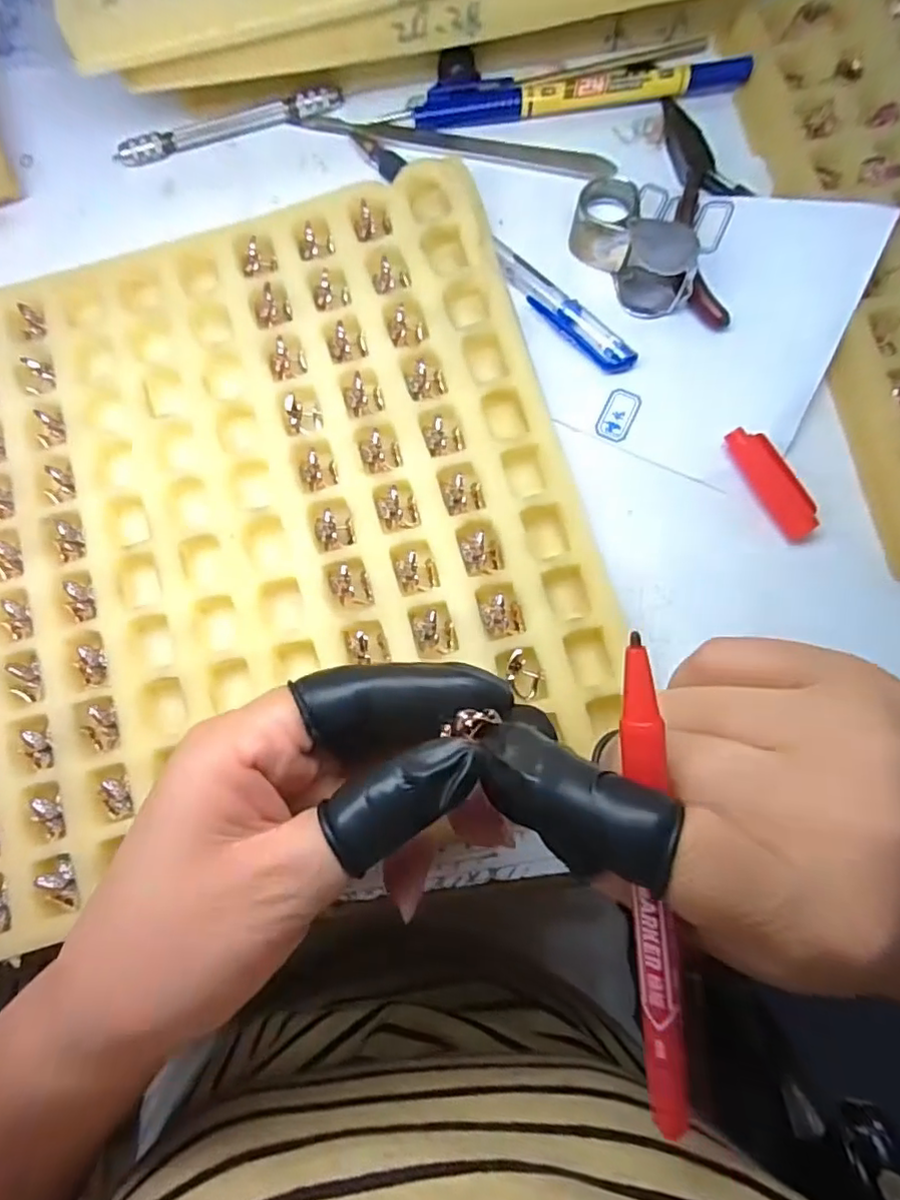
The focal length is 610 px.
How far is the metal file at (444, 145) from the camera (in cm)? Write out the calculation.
Endpoints: (303, 120), (617, 171)
Physical size ≈ 14.5 cm
Size in pixels = √((617 − 303)² + (171 − 120)²) = 318 px
Depth = focal length × physical size ÷ size in pixels = 610 × 14.5 ÷ 318 = 27.8 cm
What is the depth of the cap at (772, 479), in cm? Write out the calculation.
Endpoints: (736, 429), (810, 538)
Physical size ≈ 5.1 cm
Size in pixels = √((810 − 736)² + (538 − 429)²) = 132 px
Depth = focal length × physical size ÷ size in pixels = 610 × 5.1 ÷ 132 = 23.6 cm
